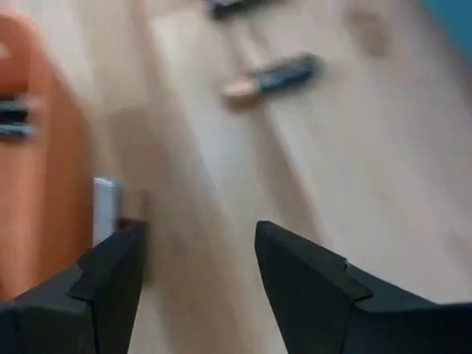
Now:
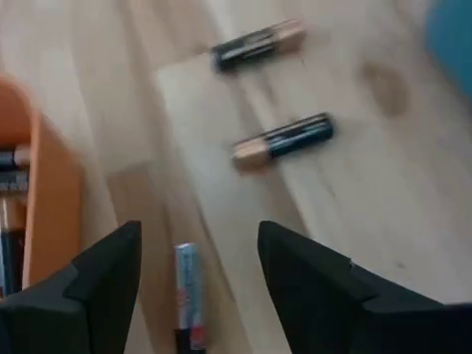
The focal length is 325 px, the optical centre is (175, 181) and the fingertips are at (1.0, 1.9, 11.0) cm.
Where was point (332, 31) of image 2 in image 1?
out of view
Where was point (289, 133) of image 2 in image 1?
[277, 71]
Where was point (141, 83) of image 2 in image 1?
[139, 31]
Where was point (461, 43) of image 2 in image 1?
out of view
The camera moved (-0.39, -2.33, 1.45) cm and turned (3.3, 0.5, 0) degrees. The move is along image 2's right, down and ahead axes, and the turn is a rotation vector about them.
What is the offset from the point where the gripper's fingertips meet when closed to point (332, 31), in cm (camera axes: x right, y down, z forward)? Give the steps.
In image 1: out of view, so can't triangulate
Estimated depth ≈ 17.5 cm
Right of the camera ≈ 8.6 cm
Down from the camera ≈ -8.2 cm
Offset = (right, down, depth) - fingertips = (8.6, -8.2, 17.5) - (1.0, 1.9, 11.0) = (7.6, -10.1, 6.5) cm
Would closing now pinch that exact spot? no
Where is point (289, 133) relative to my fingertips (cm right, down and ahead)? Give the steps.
In image 1: (277, 71)
Lens distortion: small
Corrected for the turn = (277, 71) rotated by (-3.3, -0.5, 0) degrees = (272, 92)
Shift in y = 92 - 133 = -41 px
Pixels from centre = 92 - 181 = -89 px
Depth = (focal length × move down - pixels from centre × move ahead) / shift = (325 × (-2.33) - (-89) × 1.45) / (-41) = (-757.25 - (-129.05)) / (-41) = -628.2 / (-41) = 15.3 cm
Right of the camera = (x - centre x) × depth / focal length = (289 - 175) × 15.3 / 325 = 5.4 cm
Down from the camera = (y - centre y) × depth / focal length = (133 - 181) × 15.3 / 325 = -2.3 cm
Offset = (right, down, depth) - fingertips = (5.4, -2.3, 15.3) - (1.0, 1.9, 11.0) = (4.4, -4.2, 4.3) cm
Would closing now pinch that exact spot? no
